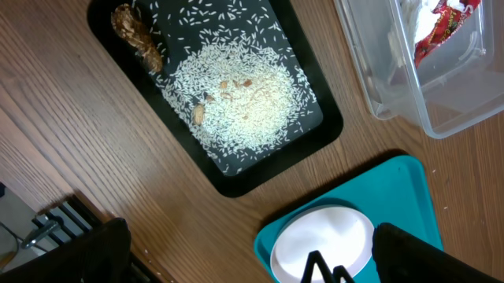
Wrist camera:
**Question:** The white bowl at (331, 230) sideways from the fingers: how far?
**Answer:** Roughly 135mm to the right for the white bowl at (331, 230).

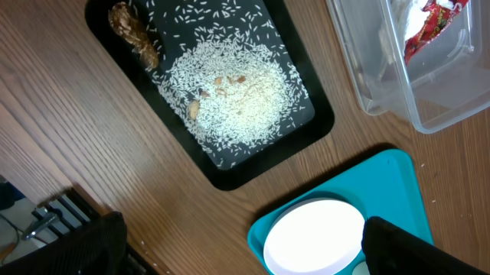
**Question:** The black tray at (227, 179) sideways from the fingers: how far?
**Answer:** Roughly 28mm to the left for the black tray at (227, 179).

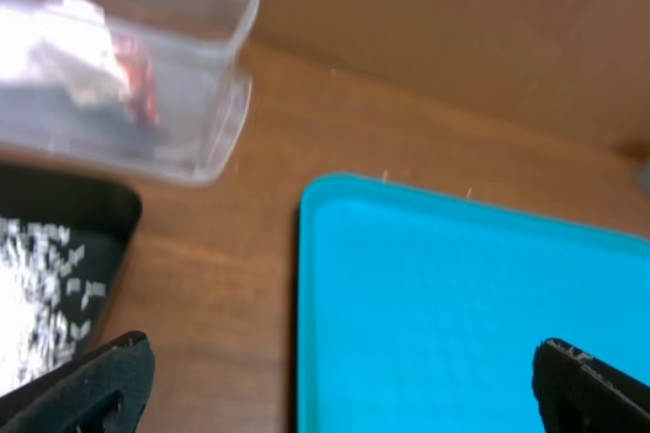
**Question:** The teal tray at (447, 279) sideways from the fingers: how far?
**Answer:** Roughly 78mm to the right for the teal tray at (447, 279).

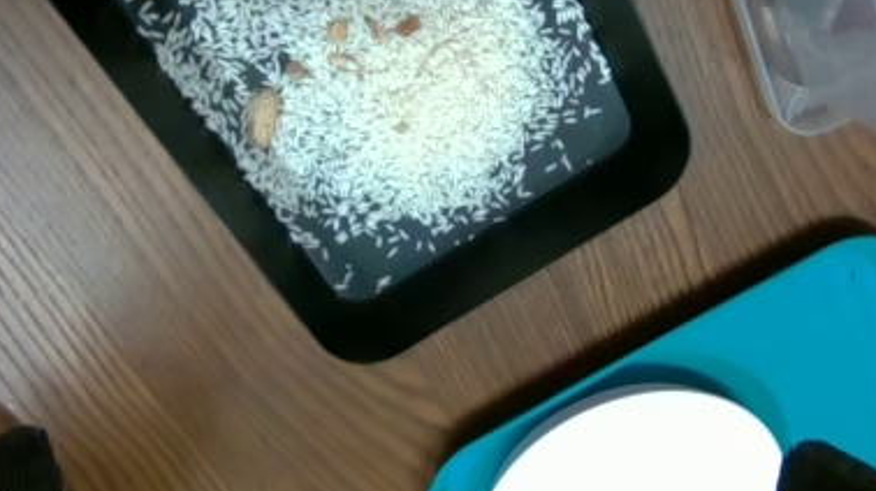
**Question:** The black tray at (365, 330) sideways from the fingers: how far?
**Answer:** Roughly 29mm to the left for the black tray at (365, 330).

